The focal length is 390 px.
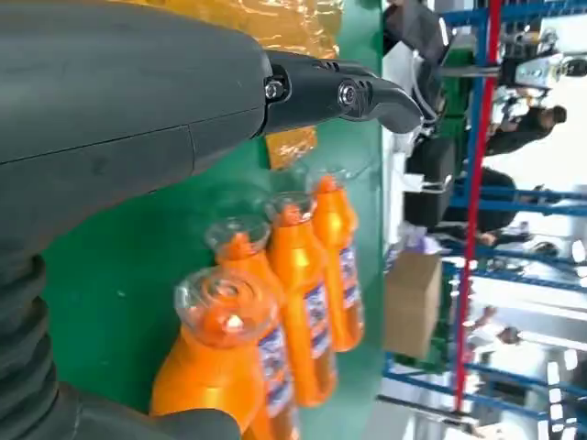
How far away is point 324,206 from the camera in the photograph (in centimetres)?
58.0

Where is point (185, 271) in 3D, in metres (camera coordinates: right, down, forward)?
(-0.110, 0.053, 0.410)

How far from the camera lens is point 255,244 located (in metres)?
0.417

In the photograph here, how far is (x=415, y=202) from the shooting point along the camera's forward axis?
109.9 centimetres

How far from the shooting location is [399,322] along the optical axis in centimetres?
106.9

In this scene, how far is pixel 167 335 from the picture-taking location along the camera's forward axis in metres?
0.395

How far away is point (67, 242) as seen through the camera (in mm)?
300

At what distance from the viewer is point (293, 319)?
512mm

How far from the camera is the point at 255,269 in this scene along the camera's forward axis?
0.419 meters

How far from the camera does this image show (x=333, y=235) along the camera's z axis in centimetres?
58.1
